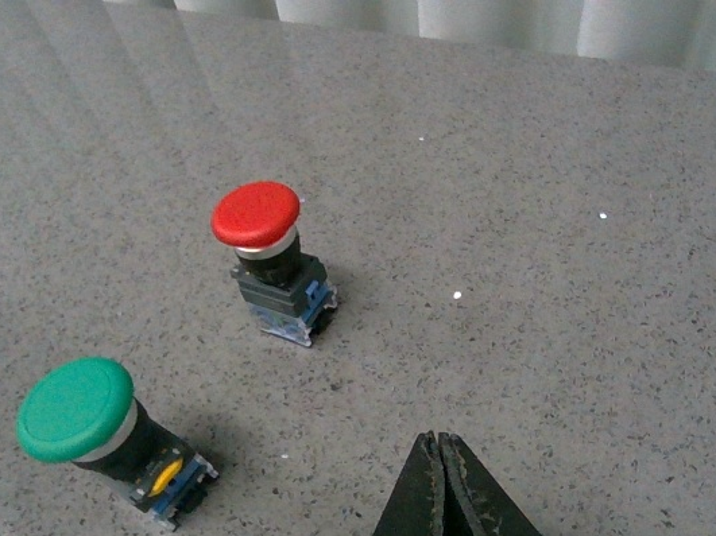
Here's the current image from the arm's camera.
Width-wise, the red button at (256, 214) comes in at 0.036 meters.
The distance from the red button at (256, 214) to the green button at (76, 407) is 0.101 meters.
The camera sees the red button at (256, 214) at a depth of 0.225 meters.
